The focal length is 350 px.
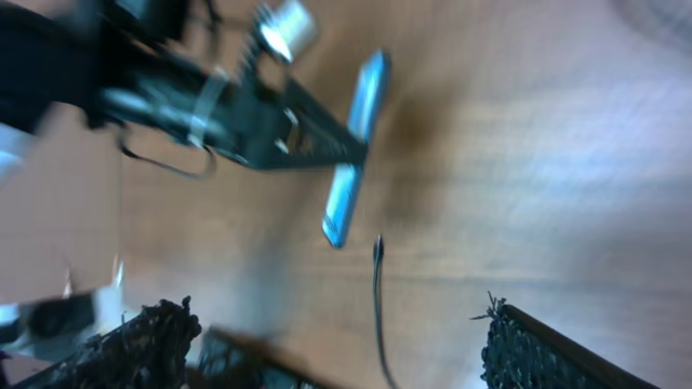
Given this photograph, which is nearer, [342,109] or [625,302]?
[625,302]

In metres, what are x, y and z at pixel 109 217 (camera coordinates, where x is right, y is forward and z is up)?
(-0.624, 0.932, -0.066)

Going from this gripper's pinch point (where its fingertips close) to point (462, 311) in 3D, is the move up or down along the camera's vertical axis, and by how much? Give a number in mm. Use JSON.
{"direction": "down", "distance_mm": 93}

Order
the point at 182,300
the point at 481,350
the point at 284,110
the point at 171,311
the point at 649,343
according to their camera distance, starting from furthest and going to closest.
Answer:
the point at 182,300 > the point at 481,350 > the point at 649,343 > the point at 284,110 > the point at 171,311

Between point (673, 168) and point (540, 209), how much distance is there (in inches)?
3.90

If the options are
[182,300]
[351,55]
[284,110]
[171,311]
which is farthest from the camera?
[182,300]

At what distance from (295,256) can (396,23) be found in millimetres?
347

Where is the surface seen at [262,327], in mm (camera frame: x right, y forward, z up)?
(-135, 583, -225)

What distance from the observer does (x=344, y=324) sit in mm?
474

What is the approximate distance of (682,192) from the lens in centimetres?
27.1

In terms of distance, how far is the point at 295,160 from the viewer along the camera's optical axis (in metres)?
0.25

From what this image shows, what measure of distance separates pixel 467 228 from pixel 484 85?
0.15 metres

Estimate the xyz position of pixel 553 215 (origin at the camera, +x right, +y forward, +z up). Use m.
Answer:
(0.195, 0.324, -0.021)

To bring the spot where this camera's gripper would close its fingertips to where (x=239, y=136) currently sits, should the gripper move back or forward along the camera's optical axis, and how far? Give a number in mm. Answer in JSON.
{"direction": "forward", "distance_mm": 142}

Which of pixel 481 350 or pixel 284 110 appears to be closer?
pixel 284 110

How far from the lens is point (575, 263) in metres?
0.31

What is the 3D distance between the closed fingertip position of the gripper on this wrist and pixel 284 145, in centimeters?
16.6

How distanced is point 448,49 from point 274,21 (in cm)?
20.5

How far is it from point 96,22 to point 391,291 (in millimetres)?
376

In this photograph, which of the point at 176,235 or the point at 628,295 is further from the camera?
the point at 176,235

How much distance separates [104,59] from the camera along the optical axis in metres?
0.23

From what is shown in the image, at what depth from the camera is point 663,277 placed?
0.28 metres

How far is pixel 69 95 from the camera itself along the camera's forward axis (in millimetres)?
220

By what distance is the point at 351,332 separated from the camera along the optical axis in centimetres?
46.6

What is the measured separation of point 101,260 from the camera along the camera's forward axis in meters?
0.93

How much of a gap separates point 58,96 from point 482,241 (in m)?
0.37

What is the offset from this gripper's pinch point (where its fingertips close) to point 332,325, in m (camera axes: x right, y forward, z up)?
(-0.014, 0.393, -0.150)
